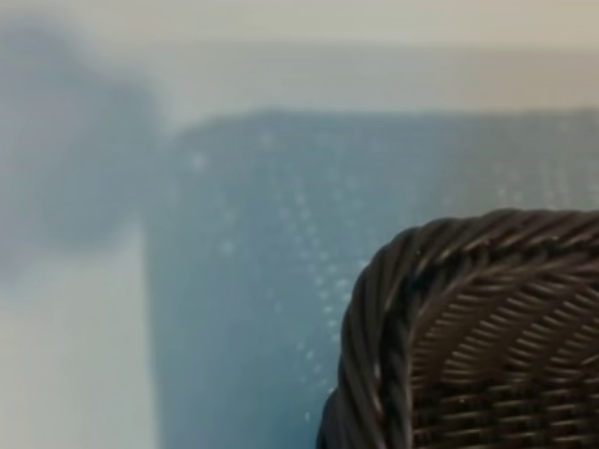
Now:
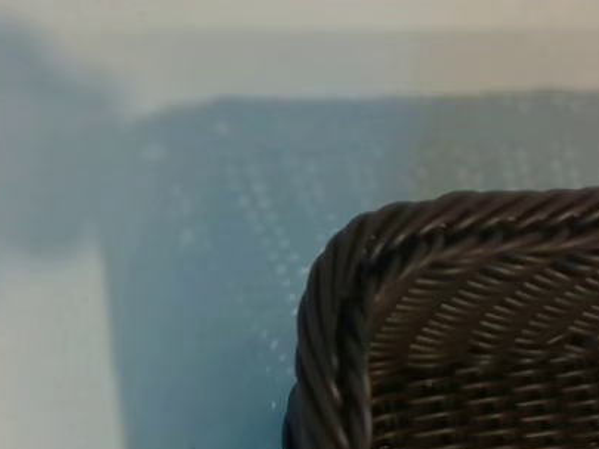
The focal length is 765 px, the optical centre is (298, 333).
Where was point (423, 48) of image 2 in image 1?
[466, 66]
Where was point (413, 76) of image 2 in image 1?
[455, 93]
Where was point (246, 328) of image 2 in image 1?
[282, 338]
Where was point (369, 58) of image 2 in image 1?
[411, 75]
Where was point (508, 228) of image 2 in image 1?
[551, 247]
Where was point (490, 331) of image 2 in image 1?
[526, 349]
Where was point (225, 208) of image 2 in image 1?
[266, 219]
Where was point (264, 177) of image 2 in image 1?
[305, 190]
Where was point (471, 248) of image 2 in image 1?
[514, 266]
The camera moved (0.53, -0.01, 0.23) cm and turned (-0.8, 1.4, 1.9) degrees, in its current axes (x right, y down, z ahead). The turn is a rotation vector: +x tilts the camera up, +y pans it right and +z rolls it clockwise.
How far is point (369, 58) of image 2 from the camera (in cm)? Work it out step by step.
In image 1: (411, 75)
Lens distortion: small
Without the rotation = (411, 75) rotated by (0.8, -1.4, -1.9) degrees = (384, 61)
Disparity in x = 384 - 369 = 15 px
Pixels from centre = 384 - 298 = 86 px
Depth = (focal length × move right - pixels from centre × move ahead) / disparity = (765 × 0.53 - 86 × 0.23) / 15 = (405.45 - 19.78) / 15 = 385.67 / 15 = 25.7 cm
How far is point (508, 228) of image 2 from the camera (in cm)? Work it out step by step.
In image 1: (551, 247)
Lens distortion: small
Without the rotation = (551, 247) rotated by (0.8, -1.4, -1.9) degrees = (528, 229)
Disparity in x = 528 - 508 = 20 px
Pixels from centre = 528 - 298 = 230 px
Depth = (focal length × move right - pixels from centre × move ahead) / disparity = (765 × 0.53 - 230 × 0.23) / 20 = (405.45 - 52.9) / 20 = 352.55 / 20 = 17.6 cm
